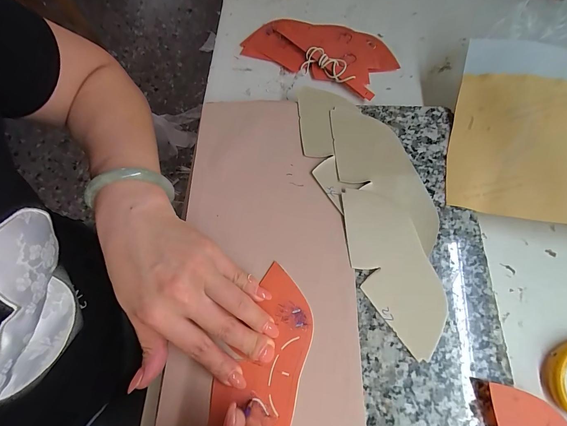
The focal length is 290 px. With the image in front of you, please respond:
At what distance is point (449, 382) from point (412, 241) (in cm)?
11.5

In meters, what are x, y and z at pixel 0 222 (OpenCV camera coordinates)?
(-0.180, 0.006, 0.185)

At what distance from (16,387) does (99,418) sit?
124mm

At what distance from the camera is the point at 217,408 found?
0.222 meters

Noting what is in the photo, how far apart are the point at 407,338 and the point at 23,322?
285mm

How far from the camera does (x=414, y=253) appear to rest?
0.264 m

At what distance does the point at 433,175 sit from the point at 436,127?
0.204 ft

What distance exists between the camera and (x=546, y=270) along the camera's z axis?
0.940 feet

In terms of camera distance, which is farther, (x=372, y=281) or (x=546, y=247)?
(x=546, y=247)

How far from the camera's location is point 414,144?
309 millimetres

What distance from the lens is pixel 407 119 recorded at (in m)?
0.324

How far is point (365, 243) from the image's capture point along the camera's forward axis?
26.7 cm

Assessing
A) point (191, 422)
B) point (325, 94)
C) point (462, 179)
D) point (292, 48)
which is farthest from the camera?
point (292, 48)

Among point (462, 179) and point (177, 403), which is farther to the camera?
point (462, 179)

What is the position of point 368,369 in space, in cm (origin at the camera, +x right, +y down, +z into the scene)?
(6.8, 12.5, 23.3)

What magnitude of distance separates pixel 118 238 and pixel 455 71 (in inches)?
17.05

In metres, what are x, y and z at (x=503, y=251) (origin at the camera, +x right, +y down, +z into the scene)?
(0.221, 0.038, 0.292)

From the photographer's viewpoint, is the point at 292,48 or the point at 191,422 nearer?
the point at 191,422

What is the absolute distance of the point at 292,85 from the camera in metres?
0.370

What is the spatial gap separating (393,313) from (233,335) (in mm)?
134

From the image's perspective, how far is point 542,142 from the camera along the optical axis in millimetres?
284

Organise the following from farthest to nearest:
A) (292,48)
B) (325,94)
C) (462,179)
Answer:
(292,48)
(325,94)
(462,179)

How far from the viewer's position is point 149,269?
0.202 m
